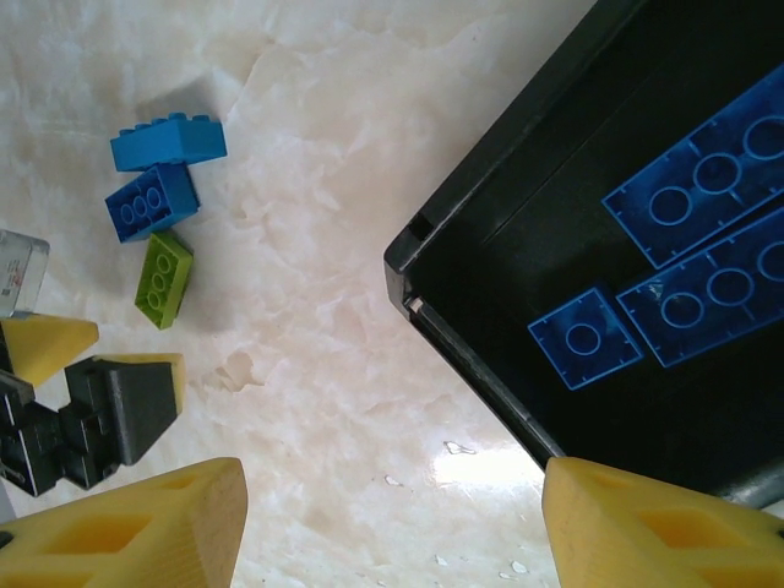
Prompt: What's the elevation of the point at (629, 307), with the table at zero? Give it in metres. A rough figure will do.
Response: 0.03

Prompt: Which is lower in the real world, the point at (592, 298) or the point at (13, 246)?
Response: point at (592, 298)

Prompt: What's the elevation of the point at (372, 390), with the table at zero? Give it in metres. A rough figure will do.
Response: 0.00

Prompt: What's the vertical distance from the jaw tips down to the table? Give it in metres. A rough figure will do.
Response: 0.14

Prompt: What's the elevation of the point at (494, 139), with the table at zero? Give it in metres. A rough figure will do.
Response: 0.08

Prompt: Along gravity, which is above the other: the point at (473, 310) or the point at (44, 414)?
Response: point at (44, 414)

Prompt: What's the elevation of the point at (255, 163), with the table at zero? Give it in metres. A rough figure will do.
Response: 0.00

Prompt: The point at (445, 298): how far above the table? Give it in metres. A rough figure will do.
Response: 0.03

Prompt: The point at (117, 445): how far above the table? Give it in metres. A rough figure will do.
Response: 0.09

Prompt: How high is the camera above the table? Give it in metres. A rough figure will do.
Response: 0.21

